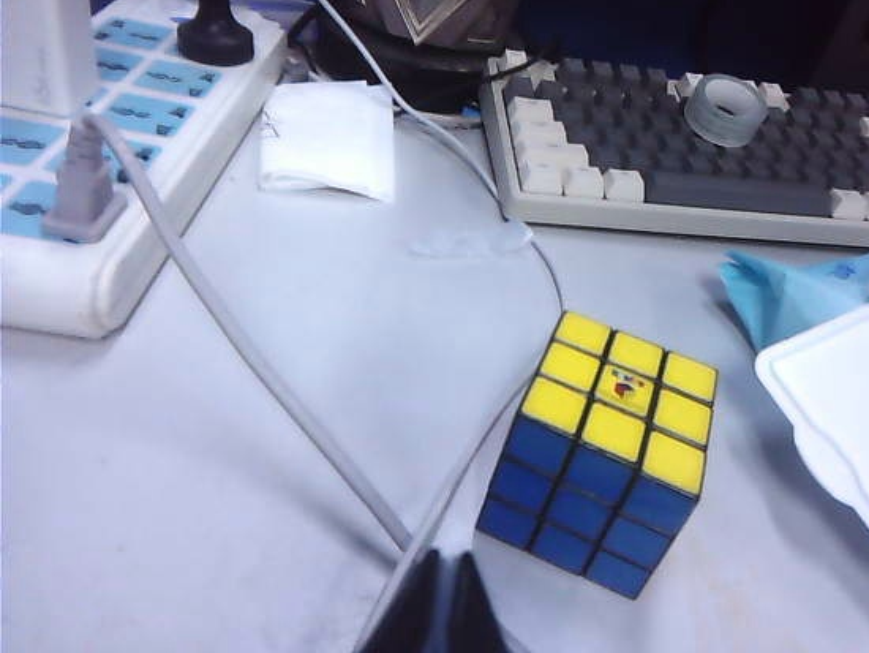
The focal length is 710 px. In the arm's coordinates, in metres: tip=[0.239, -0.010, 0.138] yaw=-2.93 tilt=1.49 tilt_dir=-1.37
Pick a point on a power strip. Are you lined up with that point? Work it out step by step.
Power strip: pixel (150, 119)
Going straight down, the gripper lands: below the image
Offset right in the image: about -0.151 m
Offset up in the image: about 0.253 m
Image right, in the arm's axes = (cos(yaw), sin(yaw)) = (cos(-2.93), sin(-2.93)) = (-0.978, -0.210)
Image up, in the arm's axes = (-sin(yaw), cos(yaw)) = (0.210, -0.978)
Move = offset right * image right + offset up * image up = -0.151 * (-0.978, -0.210) + 0.253 * (0.210, -0.978) = (0.201, -0.216) m
New position = tip + move = (0.239, -0.010) + (0.201, -0.216) = (0.440, -0.226) m
Length of the move = sqrt(0.201^2 + (-0.216)^2) = 0.295 m
Lined up (within 0.02 m)? 0.295 >= 0.02, so no
